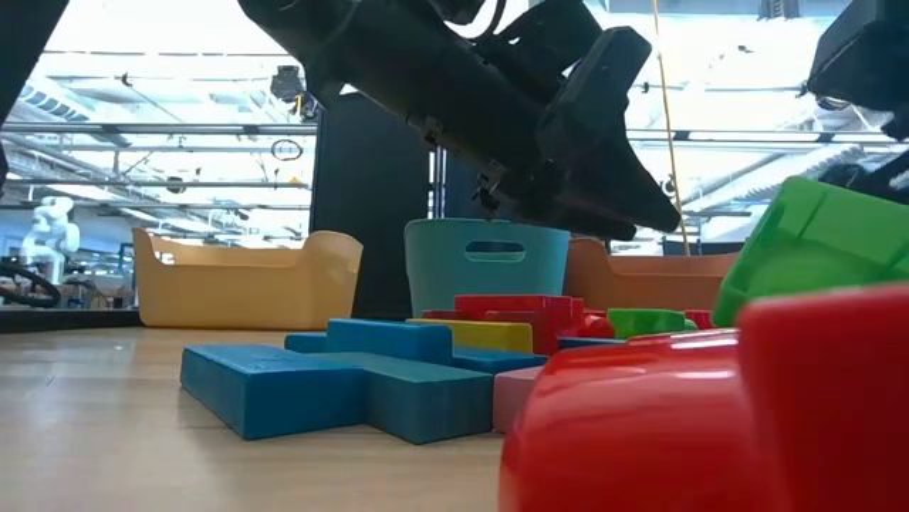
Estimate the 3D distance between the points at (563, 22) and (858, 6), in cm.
13.6
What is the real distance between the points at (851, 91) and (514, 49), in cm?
17.2
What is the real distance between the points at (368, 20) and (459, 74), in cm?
5.4
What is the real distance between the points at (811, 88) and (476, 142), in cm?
17.5
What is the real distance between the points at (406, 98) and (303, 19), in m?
0.075
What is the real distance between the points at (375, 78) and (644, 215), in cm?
16.2
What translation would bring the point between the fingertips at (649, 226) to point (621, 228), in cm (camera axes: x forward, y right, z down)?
1.8, -1.0, 0.0
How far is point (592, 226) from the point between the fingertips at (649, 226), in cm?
3.4
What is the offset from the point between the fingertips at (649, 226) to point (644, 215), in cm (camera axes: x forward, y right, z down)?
-3.1, -1.6, -0.4
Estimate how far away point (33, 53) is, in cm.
37.5
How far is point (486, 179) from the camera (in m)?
0.278
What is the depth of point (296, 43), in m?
0.274
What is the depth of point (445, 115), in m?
0.243
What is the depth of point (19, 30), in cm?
36.1
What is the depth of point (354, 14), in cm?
24.0
